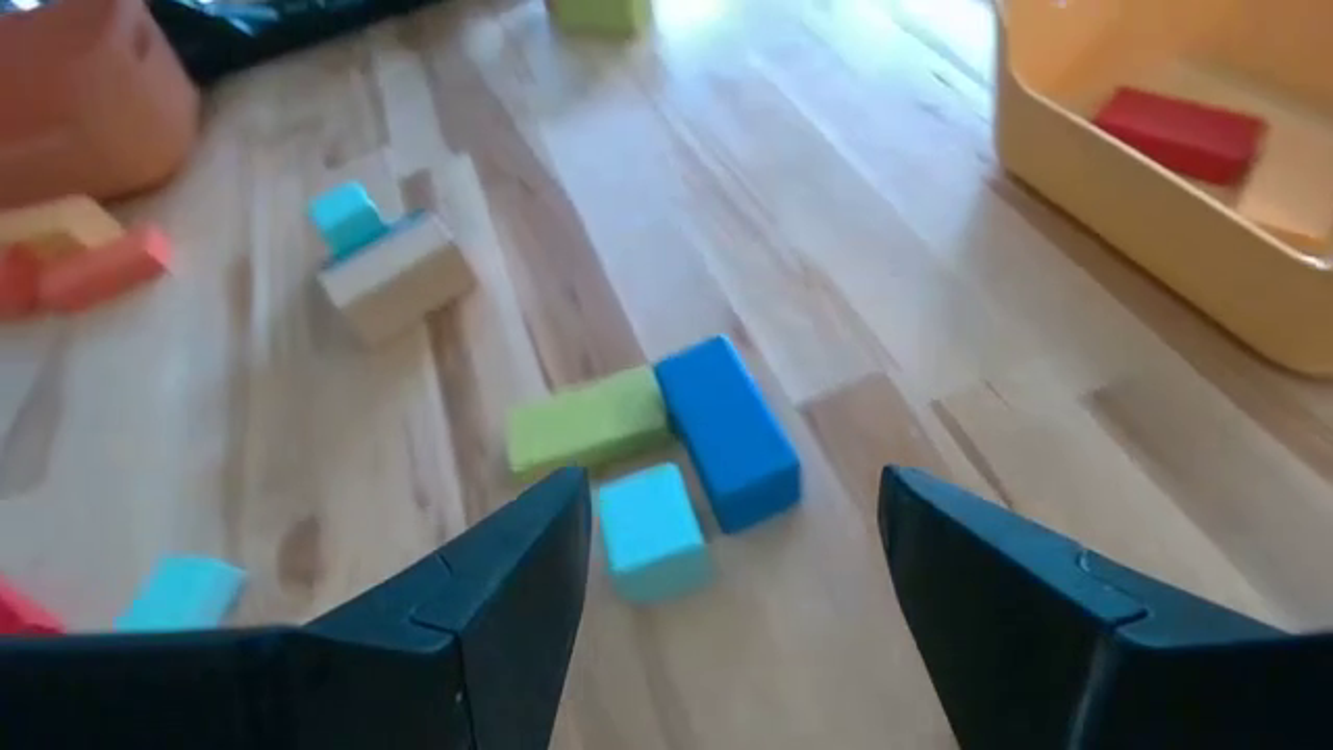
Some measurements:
Assuming the lens faces south, is the small teal cube-shaped block at (659,563) east or west of the orange block at (90,278)?
Answer:
west
By the rule that equal-sized things look smaller with distance, which of two equal-sized objects at these positions would seem largest, the small teal cube-shaped block at (659,563) or the orange block at (90,278)?
Answer:
the small teal cube-shaped block
Sliding the smaller red bar at (1200,138) toward the small teal cube-shaped block at (659,563)? Push it left or right, as the camera sees it?
Answer:
left
Which half of the photo should I crop off to keep the smaller red bar at (1200,138), left or right?
Answer:
left
Would the small teal cube-shaped block at (659,563) need a longer hook than the orange block at (90,278) to pull it in to the camera?
Answer:
no
Treated as a south-up map, would the orange block at (90,278) lie to the north of the small teal cube-shaped block at (659,563)?
Answer:
no
